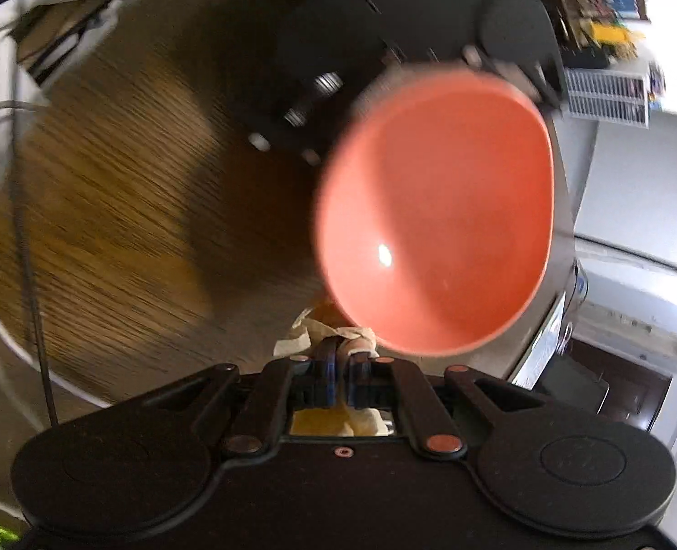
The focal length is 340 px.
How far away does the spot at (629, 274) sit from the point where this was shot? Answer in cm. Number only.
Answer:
230
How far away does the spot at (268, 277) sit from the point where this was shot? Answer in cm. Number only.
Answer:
26
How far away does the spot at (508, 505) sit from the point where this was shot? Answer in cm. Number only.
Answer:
4
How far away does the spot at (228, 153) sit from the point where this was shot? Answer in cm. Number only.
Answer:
21
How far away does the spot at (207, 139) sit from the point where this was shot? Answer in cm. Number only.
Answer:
20
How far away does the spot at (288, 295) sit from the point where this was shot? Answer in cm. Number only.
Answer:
27
